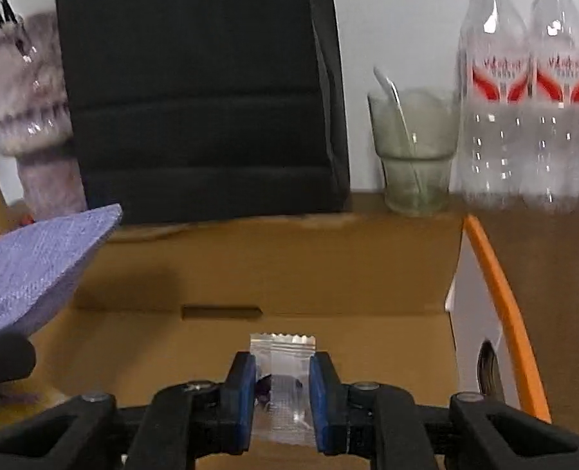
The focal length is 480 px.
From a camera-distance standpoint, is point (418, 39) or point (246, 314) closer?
point (246, 314)

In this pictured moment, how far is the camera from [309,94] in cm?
36.2

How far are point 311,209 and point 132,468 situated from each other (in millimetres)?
354

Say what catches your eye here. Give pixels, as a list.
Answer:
- small clear sachet [284,359]

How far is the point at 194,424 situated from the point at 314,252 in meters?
0.21

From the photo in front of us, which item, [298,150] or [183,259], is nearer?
[183,259]

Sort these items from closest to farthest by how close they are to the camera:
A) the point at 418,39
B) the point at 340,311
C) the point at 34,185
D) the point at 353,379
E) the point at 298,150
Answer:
the point at 353,379 → the point at 340,311 → the point at 298,150 → the point at 418,39 → the point at 34,185

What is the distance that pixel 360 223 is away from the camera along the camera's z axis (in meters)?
0.28

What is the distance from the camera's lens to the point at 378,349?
11.02 inches

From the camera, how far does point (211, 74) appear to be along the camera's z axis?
1.242 feet

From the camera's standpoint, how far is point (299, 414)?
0.385ft

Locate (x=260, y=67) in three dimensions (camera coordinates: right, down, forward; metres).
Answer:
(-0.022, -0.133, 0.364)

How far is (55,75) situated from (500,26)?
438mm

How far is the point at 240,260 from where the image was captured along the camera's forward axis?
306mm

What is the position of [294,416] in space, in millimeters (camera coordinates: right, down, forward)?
(1, 47, 117)

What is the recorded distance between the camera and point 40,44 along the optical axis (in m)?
0.42

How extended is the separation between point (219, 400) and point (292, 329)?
209 millimetres

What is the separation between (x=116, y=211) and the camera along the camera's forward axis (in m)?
0.23
